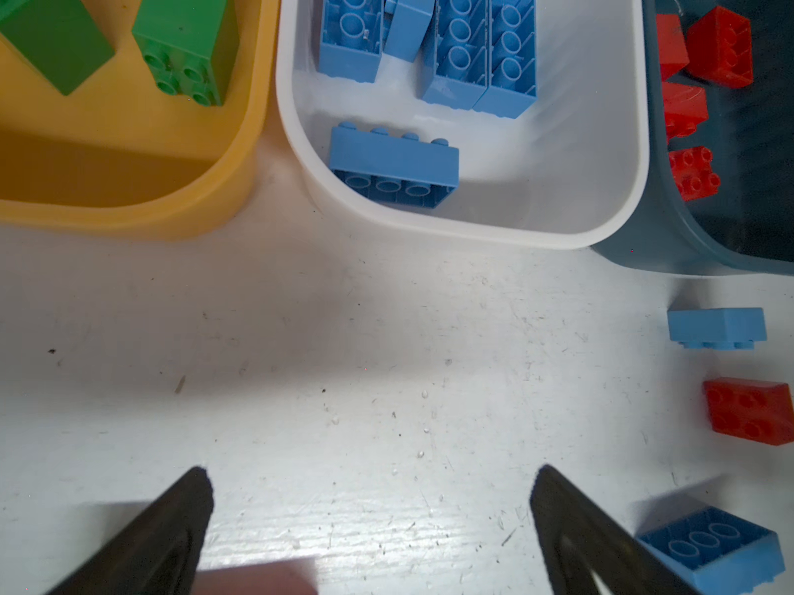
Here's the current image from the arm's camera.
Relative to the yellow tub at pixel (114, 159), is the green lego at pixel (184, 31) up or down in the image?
up
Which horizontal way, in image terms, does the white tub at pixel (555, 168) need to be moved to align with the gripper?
left
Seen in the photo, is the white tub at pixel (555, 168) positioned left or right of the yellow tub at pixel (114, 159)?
right
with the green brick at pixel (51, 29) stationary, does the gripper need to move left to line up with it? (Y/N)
Y
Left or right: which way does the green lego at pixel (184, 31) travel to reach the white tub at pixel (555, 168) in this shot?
right
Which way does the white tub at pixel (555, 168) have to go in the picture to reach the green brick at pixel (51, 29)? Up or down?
up
